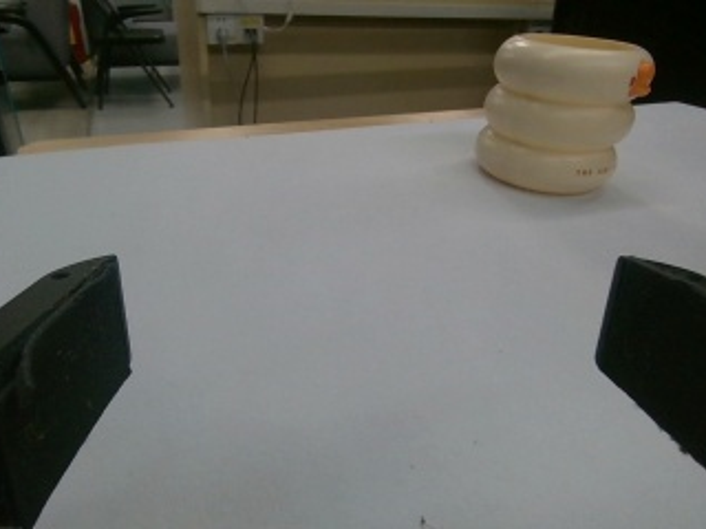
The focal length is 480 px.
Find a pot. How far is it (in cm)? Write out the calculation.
Location: (559, 109)
Opposite edges: (488, 96), (630, 128)
Apparent span = √((630 - 488)² + (128 - 96)²) = 146 px
Actual span ≈ 9.8 cm
Distance = focal length × actual span / apparent span = 480 × 9.8 / 146 = 32.2 cm
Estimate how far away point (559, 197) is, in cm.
35.3
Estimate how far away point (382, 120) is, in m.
0.576
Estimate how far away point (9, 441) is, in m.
0.059
